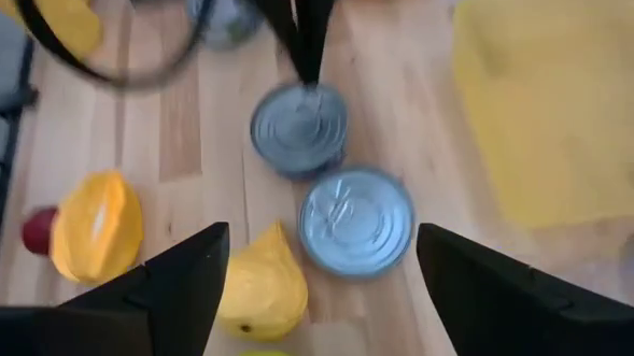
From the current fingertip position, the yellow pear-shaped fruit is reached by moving 3 cm to the left, 10 cm down and 10 cm forward.
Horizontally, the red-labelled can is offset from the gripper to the right.
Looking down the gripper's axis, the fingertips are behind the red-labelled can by 14 cm.
